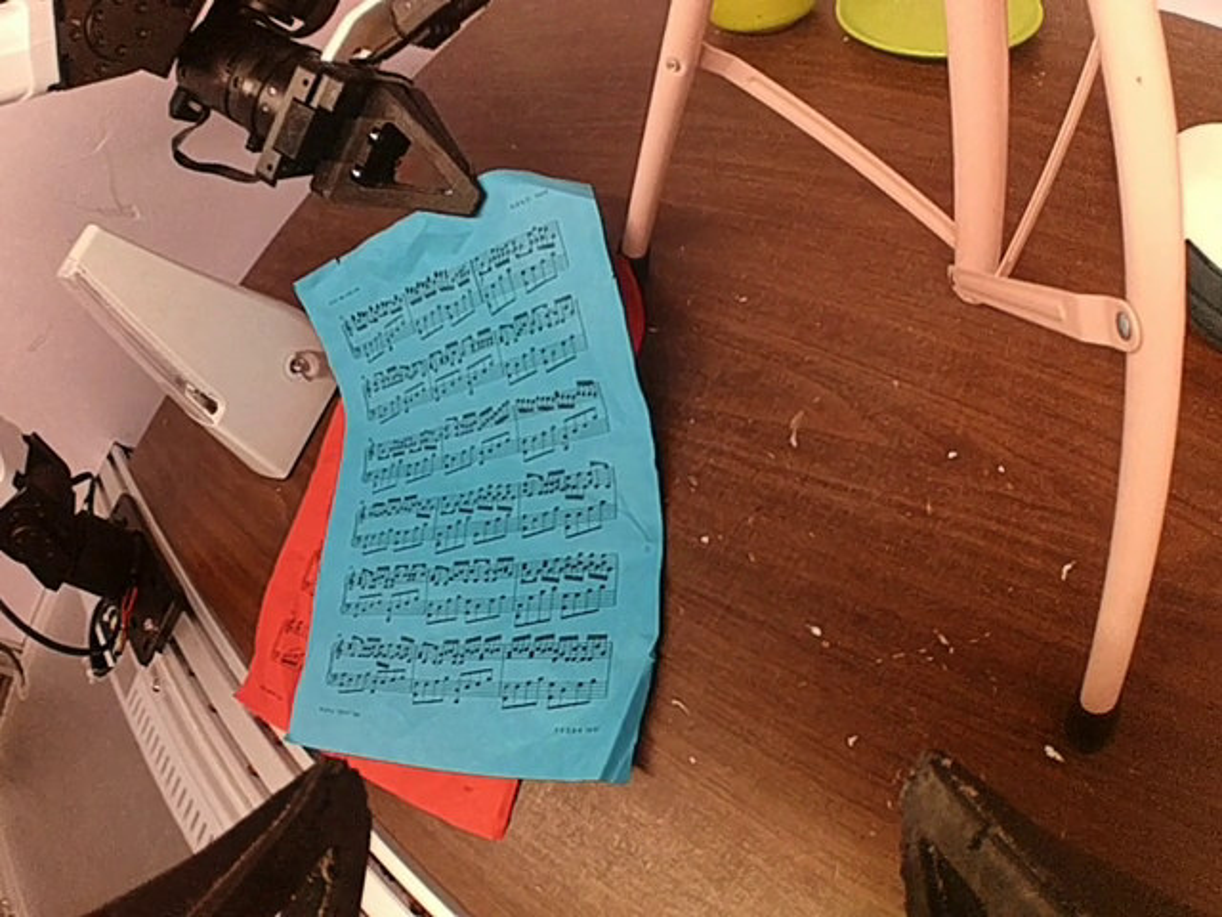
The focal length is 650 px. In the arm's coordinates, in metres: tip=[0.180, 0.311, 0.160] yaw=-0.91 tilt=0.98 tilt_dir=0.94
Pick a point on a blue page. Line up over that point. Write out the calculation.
Blue page: at (478, 497)
Spot straight below the gripper: (789, 785)
Offset right in the picture ≈ -0.141 m
Offset up in the picture ≈ 0.143 m
Picture right, in the arm's axes = (cos(yaw), sin(yaw)) = (cos(-0.91), sin(-0.91)) = (0.614, -0.790)
Picture up, in the arm's axes = (-sin(yaw), cos(yaw)) = (0.790, 0.614)
Move = offset right × picture right + offset up × picture up = -0.141 × (0.614, -0.790) + 0.143 × (0.790, 0.614) = (0.026, 0.199) m
Target = tip + move = (0.180, 0.311) + (0.026, 0.199) = (0.206, 0.510) m
Length of the move = √(0.026² + 0.199²) = 0.201 m
Lined up before the move (within 0.02 m)? 0.201 ≥ 0.02, so no
